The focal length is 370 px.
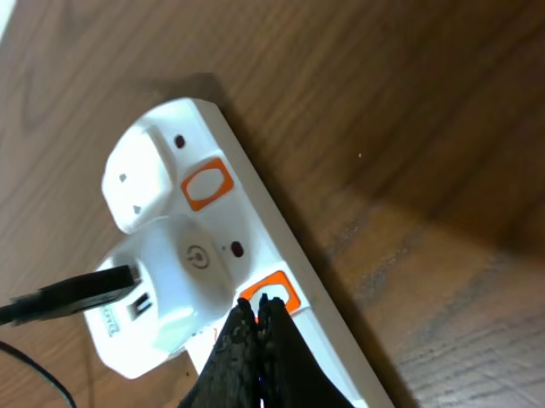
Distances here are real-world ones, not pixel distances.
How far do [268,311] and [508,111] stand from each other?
98 millimetres

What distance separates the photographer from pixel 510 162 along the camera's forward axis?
0.120m

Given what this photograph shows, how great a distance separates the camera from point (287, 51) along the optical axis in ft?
0.523

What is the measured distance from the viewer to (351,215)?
14.8 centimetres

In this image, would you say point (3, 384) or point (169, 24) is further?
point (3, 384)

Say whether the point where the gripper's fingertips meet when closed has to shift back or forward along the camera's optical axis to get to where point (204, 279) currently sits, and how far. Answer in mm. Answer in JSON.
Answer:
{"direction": "forward", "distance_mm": 32}

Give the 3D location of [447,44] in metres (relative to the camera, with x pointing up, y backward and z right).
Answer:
(0.054, -0.127, 0.059)

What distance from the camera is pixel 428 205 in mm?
133

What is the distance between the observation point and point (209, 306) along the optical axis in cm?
12.7

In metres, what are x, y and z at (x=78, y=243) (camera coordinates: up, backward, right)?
(-0.029, -0.258, -0.141)

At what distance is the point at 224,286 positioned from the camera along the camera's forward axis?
5.26 inches

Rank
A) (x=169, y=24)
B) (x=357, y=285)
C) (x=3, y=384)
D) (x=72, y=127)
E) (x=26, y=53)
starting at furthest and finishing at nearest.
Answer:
(x=3, y=384), (x=26, y=53), (x=72, y=127), (x=169, y=24), (x=357, y=285)

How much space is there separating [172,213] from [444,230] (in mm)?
108

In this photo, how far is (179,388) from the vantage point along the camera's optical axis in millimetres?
207

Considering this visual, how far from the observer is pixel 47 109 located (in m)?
0.274

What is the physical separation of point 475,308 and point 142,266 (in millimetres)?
113

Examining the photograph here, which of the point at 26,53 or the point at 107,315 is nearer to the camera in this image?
the point at 107,315

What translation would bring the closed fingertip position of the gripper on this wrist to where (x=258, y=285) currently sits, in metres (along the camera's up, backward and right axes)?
(0.002, -0.051, 0.001)

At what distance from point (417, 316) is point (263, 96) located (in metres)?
0.110

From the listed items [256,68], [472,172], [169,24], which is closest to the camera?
[472,172]

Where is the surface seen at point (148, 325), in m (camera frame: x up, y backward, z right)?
(-0.044, -0.128, -0.044)

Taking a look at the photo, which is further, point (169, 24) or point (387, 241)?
point (169, 24)

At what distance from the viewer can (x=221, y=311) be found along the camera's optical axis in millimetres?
131

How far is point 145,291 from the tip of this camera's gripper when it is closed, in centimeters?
5.0

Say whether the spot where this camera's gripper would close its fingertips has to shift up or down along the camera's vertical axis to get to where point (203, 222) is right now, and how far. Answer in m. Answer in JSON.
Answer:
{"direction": "up", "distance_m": 0.026}

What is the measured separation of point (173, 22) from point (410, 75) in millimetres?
131

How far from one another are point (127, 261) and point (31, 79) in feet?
0.805
